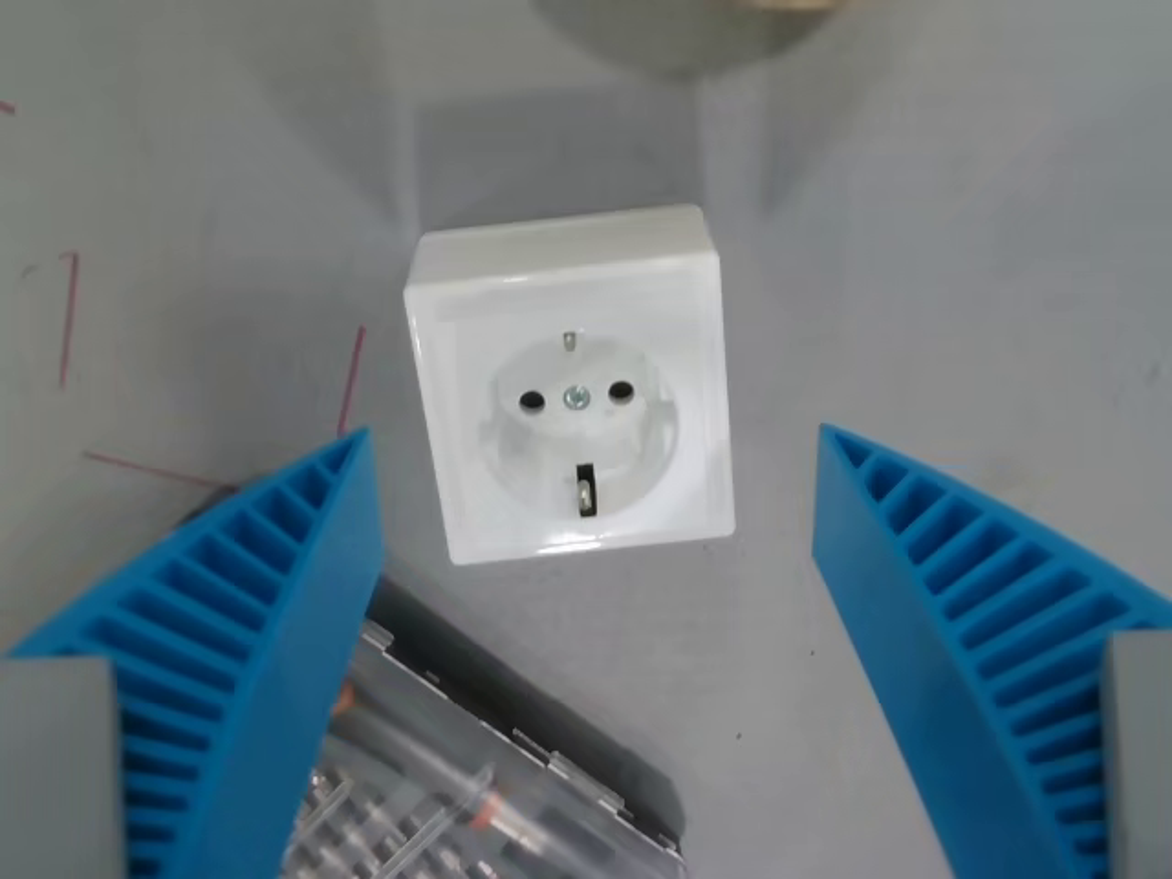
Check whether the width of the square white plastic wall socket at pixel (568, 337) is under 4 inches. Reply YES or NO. YES
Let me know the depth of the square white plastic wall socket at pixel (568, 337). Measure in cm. Looks like 21.7 centimetres.
